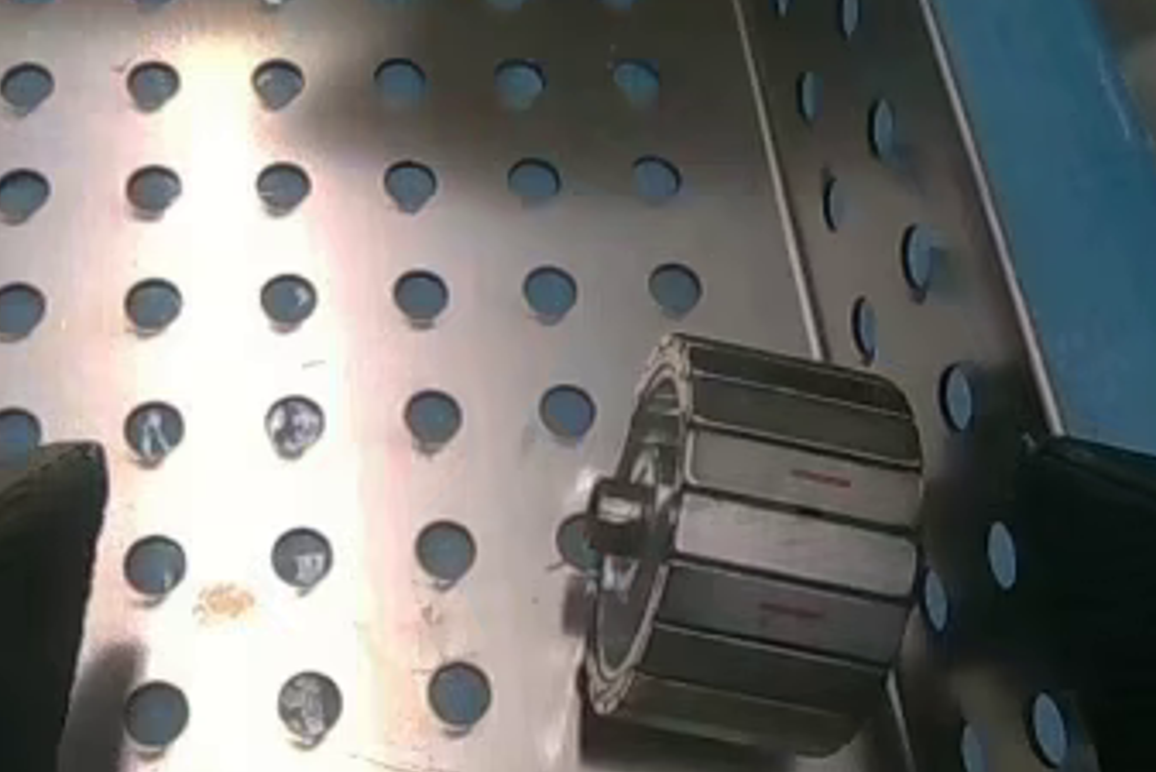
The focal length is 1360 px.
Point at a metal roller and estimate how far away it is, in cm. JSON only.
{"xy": [749, 530], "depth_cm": 11.1}
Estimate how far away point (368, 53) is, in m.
0.167
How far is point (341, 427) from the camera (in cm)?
14.7
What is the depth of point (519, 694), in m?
0.136
